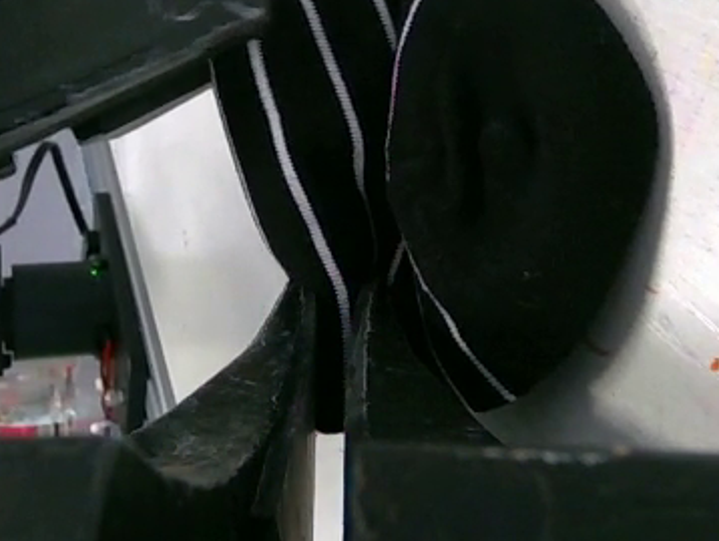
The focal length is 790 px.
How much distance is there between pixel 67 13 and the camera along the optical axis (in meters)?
0.130

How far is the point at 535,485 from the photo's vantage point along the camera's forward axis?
0.109 ft

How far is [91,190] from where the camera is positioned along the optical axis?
2.025 ft

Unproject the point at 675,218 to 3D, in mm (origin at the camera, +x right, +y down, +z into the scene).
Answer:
(38, -6, 93)

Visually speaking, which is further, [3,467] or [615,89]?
[615,89]

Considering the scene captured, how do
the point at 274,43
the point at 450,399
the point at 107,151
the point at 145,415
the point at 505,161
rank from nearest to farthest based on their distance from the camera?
the point at 450,399, the point at 505,161, the point at 274,43, the point at 145,415, the point at 107,151

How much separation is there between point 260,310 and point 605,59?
0.172 metres

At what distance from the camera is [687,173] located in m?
0.091

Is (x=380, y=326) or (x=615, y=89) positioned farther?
(x=380, y=326)

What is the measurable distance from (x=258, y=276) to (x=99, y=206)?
33.3 cm

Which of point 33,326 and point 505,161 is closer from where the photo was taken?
point 505,161

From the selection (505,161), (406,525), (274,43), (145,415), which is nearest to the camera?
(406,525)

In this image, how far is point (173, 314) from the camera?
38.4 centimetres

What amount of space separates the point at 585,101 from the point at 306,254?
5.9 centimetres

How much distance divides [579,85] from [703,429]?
4.4cm

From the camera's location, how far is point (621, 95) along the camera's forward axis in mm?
94

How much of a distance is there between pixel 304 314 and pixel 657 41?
0.208 ft

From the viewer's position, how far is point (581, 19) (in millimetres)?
98

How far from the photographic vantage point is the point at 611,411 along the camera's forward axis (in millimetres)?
106

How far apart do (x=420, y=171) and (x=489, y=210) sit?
14 millimetres

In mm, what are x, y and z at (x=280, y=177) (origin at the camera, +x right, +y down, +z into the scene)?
(-14, -16, 137)

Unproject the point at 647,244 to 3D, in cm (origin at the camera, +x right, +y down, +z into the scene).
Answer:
(3.6, -0.3, 9.8)

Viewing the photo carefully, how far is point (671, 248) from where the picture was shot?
95 mm
